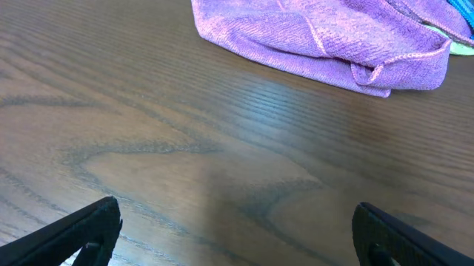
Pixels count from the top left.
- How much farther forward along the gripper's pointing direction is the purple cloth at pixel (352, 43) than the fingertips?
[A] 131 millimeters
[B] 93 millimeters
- [A]
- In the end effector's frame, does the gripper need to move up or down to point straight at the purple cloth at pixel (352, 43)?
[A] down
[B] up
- [B]
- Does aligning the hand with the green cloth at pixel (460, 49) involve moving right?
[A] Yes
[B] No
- [A]
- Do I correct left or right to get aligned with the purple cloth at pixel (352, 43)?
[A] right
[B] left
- [A]
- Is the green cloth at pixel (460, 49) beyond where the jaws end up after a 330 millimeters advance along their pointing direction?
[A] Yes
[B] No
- [B]
